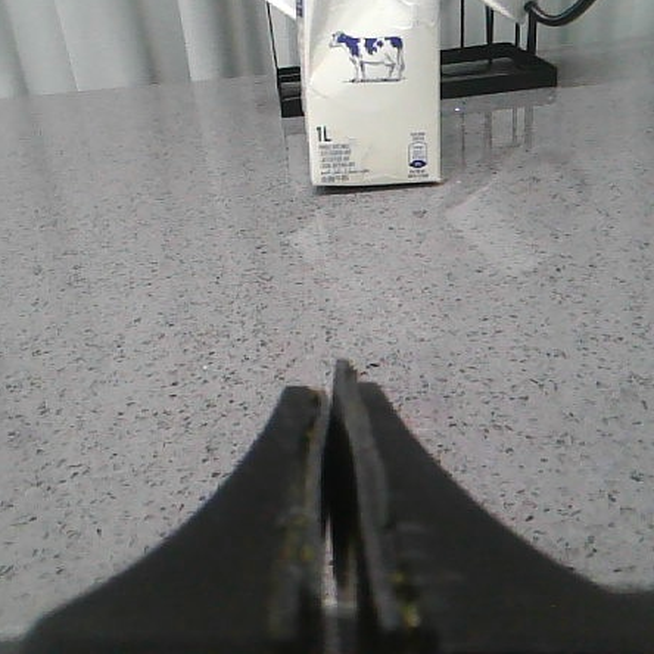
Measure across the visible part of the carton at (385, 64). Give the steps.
True size ≈ 7.3 cm
Opposite edges: (300, 66), (437, 64)
Apparent size = √((437 - 300)² + (66 - 64)²) = 137 px
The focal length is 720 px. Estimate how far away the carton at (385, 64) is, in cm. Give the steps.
Depth = focal length × true size / apparent size = 720 × 7.3 / 137 = 38.4 cm
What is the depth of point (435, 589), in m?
0.063
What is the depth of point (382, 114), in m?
0.399
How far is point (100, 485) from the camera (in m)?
0.220
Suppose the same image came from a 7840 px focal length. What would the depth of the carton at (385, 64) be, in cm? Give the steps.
Depth = focal length × true size / apparent size = 7840 × 7.3 / 137 = 417.8 cm
